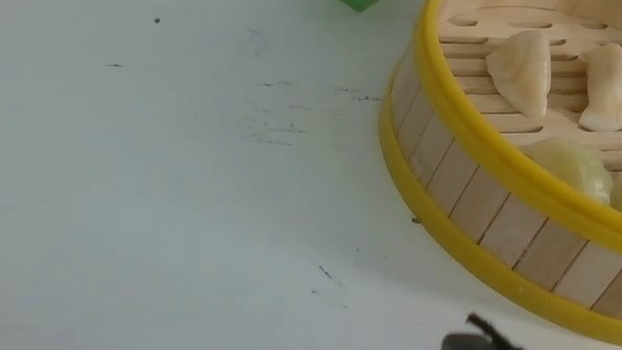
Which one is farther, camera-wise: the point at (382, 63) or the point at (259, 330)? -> The point at (382, 63).
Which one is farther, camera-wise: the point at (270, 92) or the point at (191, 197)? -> The point at (270, 92).
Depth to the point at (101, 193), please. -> 0.416 m.
